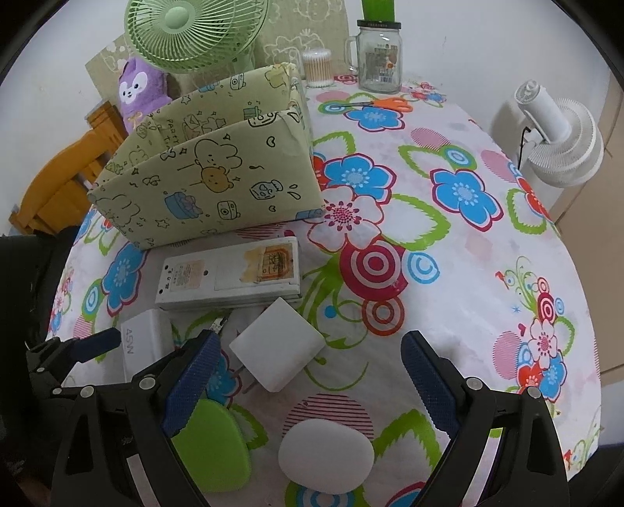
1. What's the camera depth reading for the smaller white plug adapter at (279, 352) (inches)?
5.1
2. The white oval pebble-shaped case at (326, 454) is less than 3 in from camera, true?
no
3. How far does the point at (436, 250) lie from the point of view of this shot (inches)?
6.8
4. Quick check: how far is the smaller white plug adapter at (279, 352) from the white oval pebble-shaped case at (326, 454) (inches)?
2.7
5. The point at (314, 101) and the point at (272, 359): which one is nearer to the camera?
point at (272, 359)
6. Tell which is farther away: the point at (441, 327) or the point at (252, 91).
point at (252, 91)
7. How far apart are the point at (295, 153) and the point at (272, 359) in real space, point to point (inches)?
4.9
